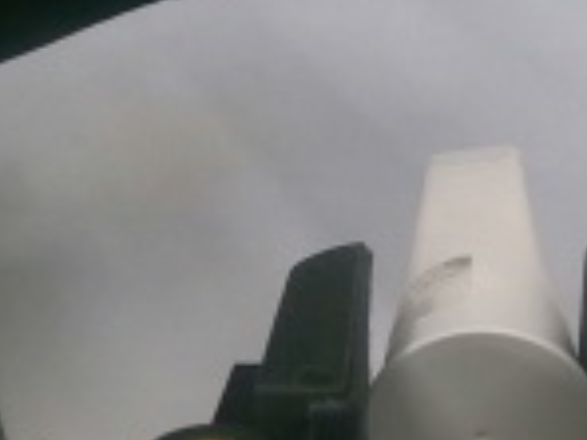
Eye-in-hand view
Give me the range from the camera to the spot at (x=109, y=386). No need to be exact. From the lens, the spot at (x=109, y=386) is about 253 mm away.
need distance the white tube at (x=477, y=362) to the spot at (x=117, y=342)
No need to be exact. Measured point to point, the white tube at (x=477, y=362) and the spot at (x=117, y=342) are 198 mm apart.
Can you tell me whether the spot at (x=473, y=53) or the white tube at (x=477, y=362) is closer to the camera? Of the spot at (x=473, y=53) and the white tube at (x=477, y=362), the lower depth value goes to the white tube at (x=477, y=362).
